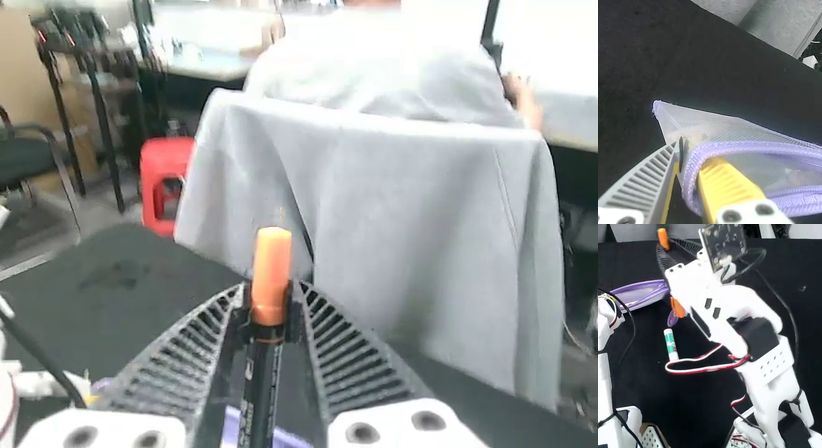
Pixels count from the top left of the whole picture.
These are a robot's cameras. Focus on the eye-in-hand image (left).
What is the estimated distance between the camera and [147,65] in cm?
217.4

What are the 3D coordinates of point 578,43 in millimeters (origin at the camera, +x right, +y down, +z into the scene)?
(1030, -638, 1527)

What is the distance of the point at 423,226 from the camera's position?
57.8 centimetres

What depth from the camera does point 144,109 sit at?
225.4cm

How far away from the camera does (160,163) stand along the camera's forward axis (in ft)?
5.645

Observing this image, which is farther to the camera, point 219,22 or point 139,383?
point 219,22

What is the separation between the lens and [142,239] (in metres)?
0.683

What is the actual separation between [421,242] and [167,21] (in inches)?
106.70

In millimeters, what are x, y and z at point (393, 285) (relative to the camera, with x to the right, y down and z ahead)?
(147, 97, 622)

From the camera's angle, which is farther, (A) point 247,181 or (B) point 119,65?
(B) point 119,65

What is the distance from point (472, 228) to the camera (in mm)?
566

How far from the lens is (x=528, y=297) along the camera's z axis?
575 millimetres

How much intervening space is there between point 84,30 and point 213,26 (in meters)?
0.798

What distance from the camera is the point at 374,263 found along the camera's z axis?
61.5 centimetres

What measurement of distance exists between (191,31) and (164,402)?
2.950 metres

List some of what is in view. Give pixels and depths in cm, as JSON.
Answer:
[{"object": "orange marker", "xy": [269, 264], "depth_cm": 12.5}]

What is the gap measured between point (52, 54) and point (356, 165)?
2.139 meters

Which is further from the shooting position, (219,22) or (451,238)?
(219,22)
